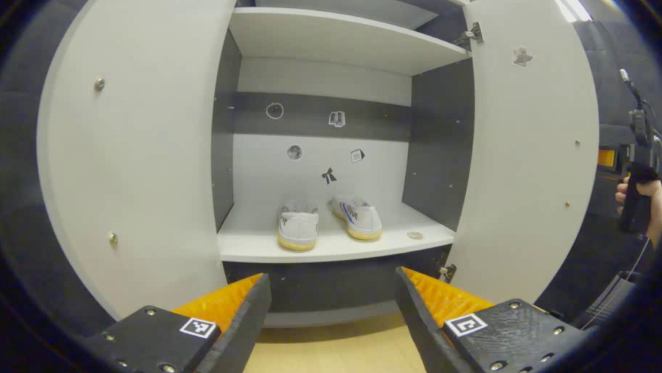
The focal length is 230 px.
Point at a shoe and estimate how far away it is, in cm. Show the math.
Pixel: (306, 236)
Endpoints: (278, 224), (316, 226)
Apparent size = sqrt((316 - 278)**2 + (226 - 224)**2) = 38 px
Physical size ~ 7.2 cm
Depth = focal length * physical size / apparent size = 230 * 7.2 / 38 = 43.6 cm
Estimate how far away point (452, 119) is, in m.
0.515
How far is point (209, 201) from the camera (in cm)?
34.2
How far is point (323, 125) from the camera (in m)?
0.676
